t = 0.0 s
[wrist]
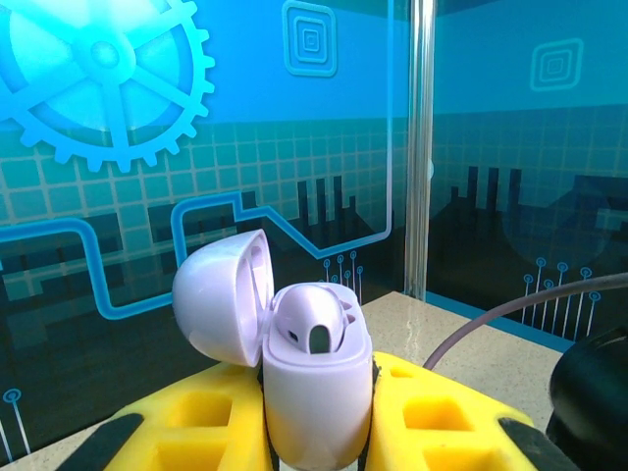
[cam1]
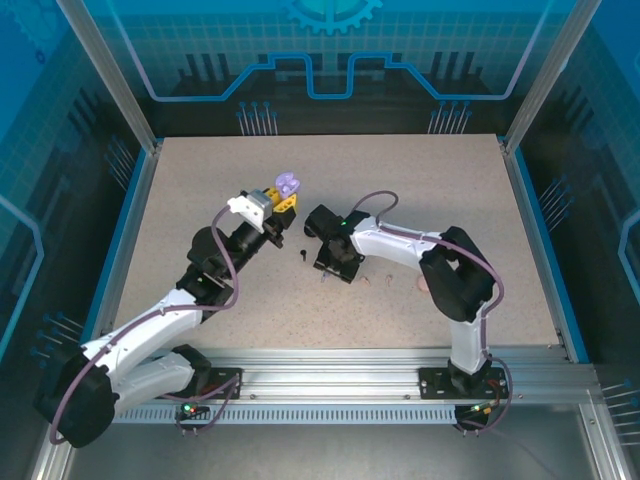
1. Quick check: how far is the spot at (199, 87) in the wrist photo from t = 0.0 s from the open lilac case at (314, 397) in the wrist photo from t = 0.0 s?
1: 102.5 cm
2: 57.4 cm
2
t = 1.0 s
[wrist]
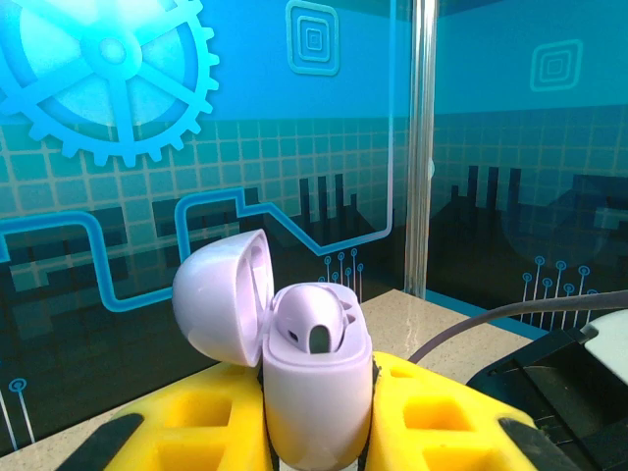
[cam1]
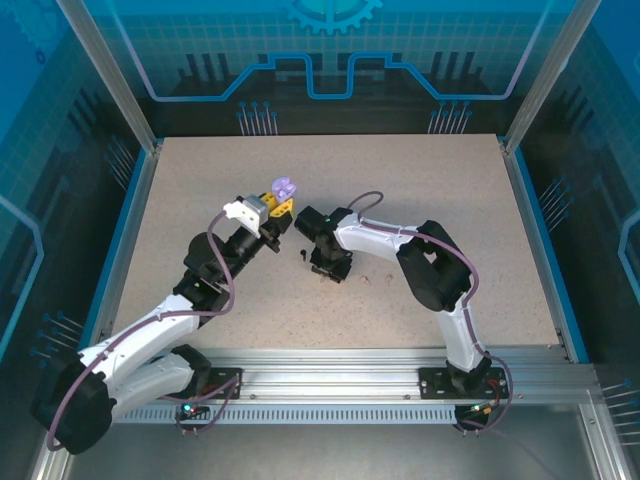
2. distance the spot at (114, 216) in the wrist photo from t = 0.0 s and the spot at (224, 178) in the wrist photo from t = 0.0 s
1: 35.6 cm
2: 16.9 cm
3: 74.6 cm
2
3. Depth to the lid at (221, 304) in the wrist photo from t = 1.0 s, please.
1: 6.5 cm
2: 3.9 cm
1
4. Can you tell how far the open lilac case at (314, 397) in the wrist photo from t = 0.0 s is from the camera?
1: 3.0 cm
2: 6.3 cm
2
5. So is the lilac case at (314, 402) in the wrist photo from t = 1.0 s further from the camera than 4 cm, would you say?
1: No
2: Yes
2
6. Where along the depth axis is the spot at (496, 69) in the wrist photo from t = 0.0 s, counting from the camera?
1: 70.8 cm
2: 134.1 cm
1
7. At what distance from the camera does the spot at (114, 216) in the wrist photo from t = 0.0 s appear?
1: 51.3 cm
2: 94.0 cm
1
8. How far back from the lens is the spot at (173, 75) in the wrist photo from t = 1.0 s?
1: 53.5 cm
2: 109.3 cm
1
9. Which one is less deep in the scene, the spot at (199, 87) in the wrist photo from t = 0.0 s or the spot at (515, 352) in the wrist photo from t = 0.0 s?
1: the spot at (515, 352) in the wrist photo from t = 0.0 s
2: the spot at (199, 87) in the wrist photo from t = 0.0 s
2
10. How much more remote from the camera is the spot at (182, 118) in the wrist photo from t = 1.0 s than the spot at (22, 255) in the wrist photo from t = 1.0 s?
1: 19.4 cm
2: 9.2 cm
2
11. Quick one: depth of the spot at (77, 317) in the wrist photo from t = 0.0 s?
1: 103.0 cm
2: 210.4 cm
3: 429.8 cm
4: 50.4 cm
4
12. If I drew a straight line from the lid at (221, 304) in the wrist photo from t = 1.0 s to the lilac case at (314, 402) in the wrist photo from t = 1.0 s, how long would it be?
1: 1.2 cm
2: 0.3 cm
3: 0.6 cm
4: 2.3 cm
4
